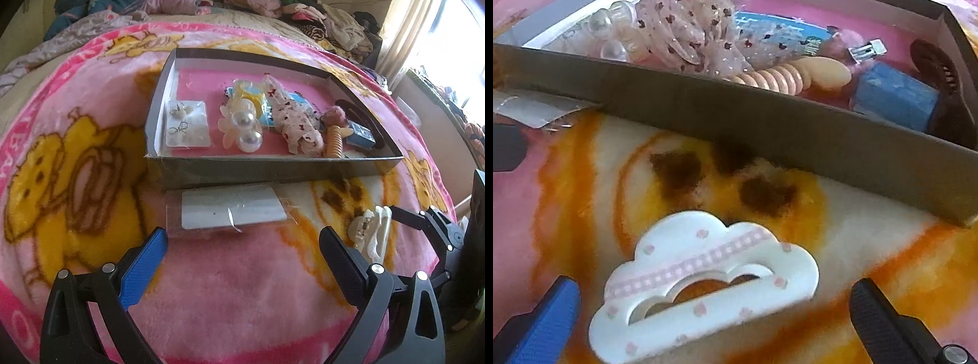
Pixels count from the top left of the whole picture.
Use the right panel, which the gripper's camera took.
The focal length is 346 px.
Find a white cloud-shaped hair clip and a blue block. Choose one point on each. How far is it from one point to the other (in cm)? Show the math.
White cloud-shaped hair clip: at (707, 296), depth ≈ 10.4 cm
Blue block: at (892, 93), depth ≈ 15.0 cm
Offset across the image ≈ 12.0 cm
Depth offset = 15.0 − 10.4 = 4.6 cm
Straight-line distance = √(offset across the image² + depth offset²) = √(12.0² + 4.6²) = 12.9 cm
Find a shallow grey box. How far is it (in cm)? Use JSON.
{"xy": [774, 122], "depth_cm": 13.8}
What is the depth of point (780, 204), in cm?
14.4
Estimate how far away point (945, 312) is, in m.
0.107
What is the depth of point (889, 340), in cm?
8.0
